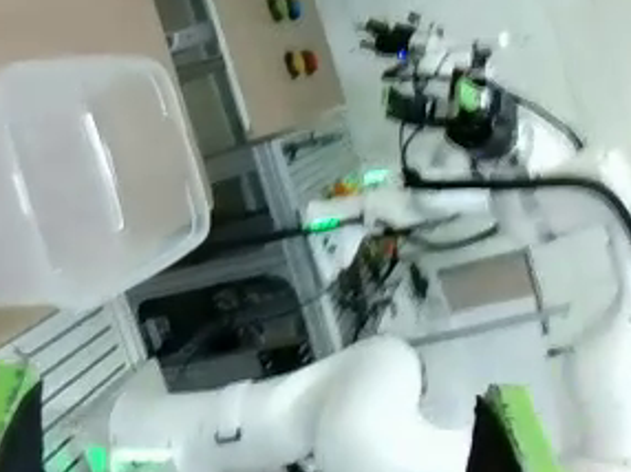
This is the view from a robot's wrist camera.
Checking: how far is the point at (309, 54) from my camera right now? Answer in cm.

Approximately 262.7 cm.

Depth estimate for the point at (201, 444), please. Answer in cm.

It's about 97.8 cm away.

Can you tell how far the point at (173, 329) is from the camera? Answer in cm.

The depth is 233.0 cm.

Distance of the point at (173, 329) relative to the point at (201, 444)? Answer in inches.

Close to 54.4 in.

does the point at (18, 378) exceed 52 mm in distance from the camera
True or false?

true

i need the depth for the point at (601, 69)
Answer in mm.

That's 3339 mm.

